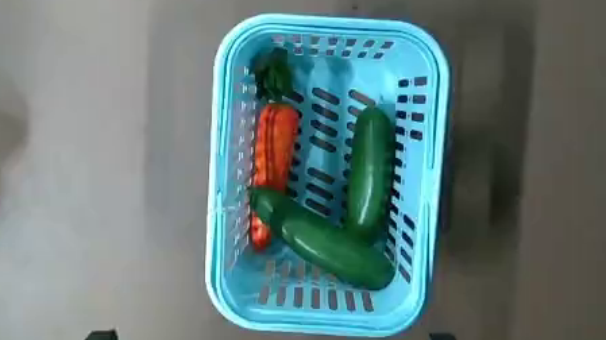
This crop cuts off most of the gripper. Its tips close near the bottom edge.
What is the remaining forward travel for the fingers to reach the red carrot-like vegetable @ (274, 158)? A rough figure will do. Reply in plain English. Along where the gripper points, the separation between its tips and the red carrot-like vegetable @ (274, 158) is 41 cm.
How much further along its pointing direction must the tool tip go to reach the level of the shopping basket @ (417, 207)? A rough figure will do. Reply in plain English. The remaining forward travel before the fingers are even with the shopping basket @ (417, 207) is 32 cm.
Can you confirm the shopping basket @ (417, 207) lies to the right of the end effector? yes
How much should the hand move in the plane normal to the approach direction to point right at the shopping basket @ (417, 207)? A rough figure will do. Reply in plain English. The sideways and vertical offset from the gripper's axis to the shopping basket @ (417, 207) is 11 cm to the right and 3 cm down.
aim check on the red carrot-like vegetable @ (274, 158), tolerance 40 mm yes
